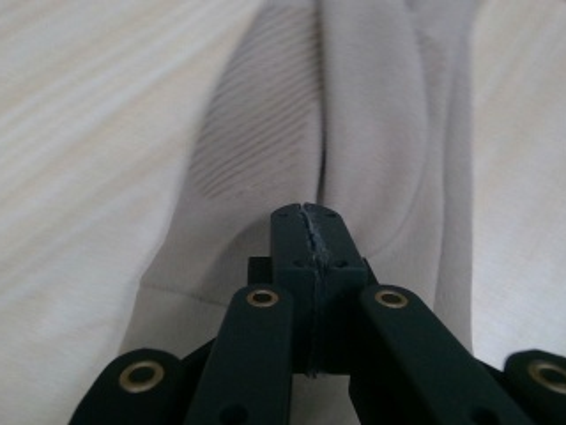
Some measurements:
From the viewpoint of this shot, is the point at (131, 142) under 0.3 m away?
yes
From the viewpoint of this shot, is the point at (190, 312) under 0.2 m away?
yes
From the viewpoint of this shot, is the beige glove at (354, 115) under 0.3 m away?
yes
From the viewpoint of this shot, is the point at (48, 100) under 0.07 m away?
no
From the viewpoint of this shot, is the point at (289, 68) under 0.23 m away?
yes
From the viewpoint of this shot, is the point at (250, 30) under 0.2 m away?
yes
